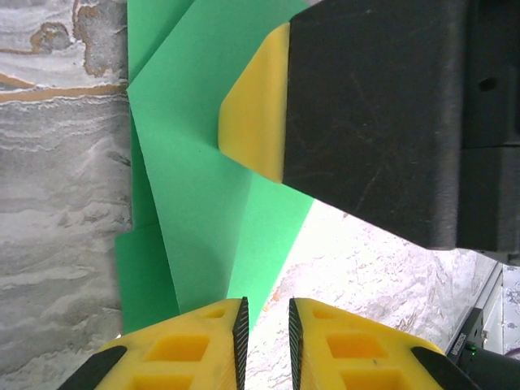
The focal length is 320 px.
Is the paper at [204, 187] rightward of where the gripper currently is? No.
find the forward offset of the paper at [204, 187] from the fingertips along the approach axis 23 mm.
